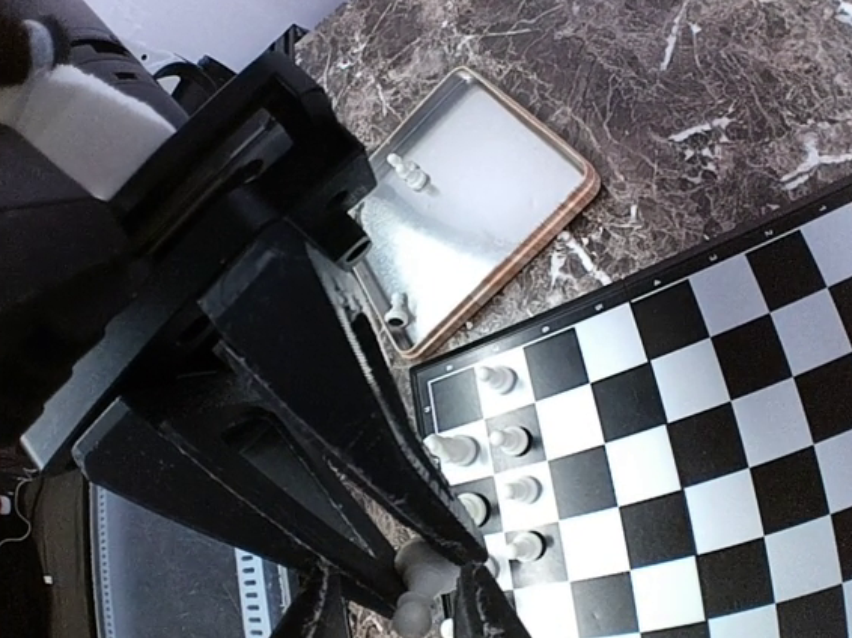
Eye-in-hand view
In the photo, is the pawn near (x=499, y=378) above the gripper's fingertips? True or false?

True

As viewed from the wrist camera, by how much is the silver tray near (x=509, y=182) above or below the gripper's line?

3.2 cm up

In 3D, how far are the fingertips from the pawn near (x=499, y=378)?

18.4 cm

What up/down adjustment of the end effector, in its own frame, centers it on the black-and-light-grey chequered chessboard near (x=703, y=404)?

3.3 cm down

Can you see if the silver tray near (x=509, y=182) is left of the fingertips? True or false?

False

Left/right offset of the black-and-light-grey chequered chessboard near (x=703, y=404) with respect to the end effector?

13.9 cm to the right

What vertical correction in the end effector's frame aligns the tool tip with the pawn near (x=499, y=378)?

5.3 cm down

